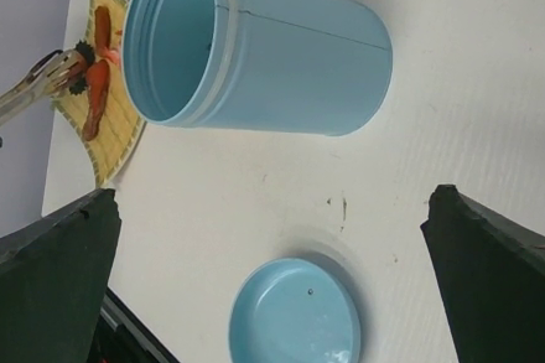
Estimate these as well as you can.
the blue cylinder located at (258, 55) forward distance from tips along the gripper's axis	0.140 m
sideways move to the blue cylinder located at (258, 55)	Left 0.008 m
